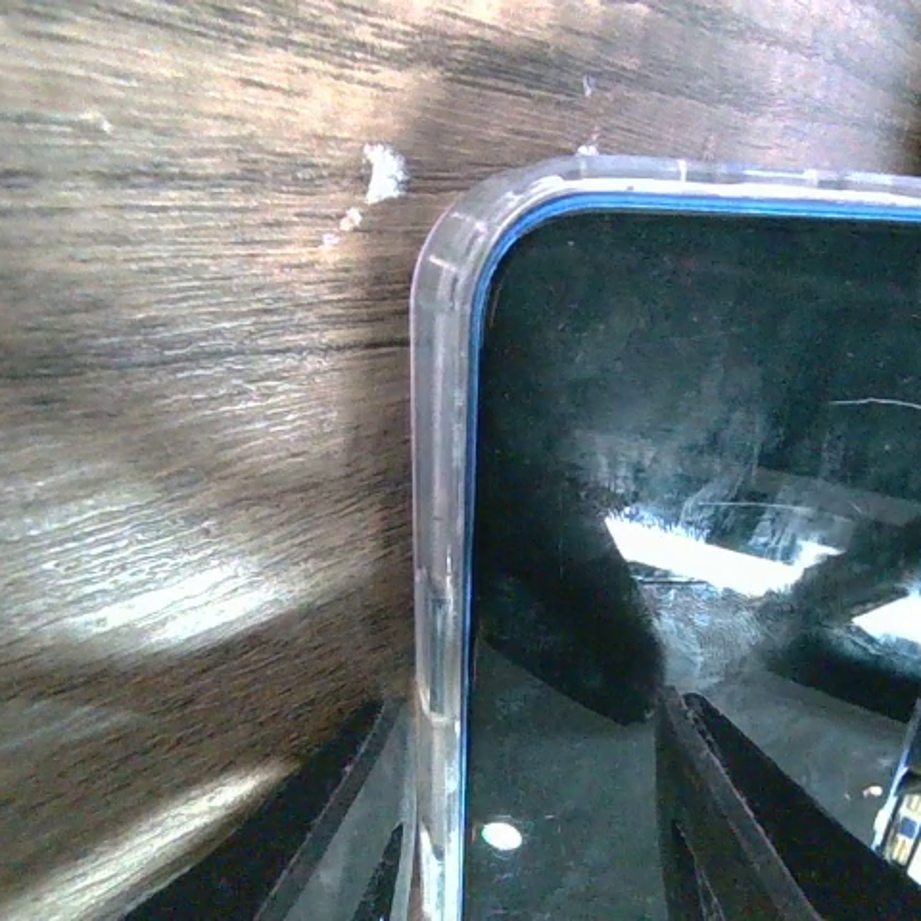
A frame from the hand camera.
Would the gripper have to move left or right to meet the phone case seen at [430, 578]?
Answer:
left
